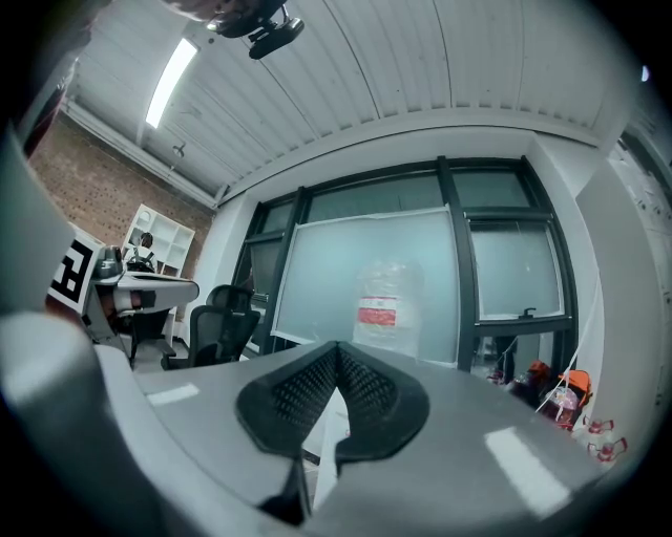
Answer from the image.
Point (391,134) appears at a camera distance of 118 centimeters.
Measured from the camera, the closer of point (209,357) and point (446,280) is point (209,357).
Along the camera's viewing axis, point (407,205) is 141 centimeters out.
In this photo, of point (412,260) and point (225,203), the more distant one is point (225,203).
The distance between the lens and point (437,248) is 110 centimeters.
As the crow flies, point (446,280) to point (225,203) is 343 centimeters.
The Euclidean distance from point (391,134) to point (209,357) measures 222 centimeters.
distance from point (407,205) to point (437,248) is roughly 56 centimeters
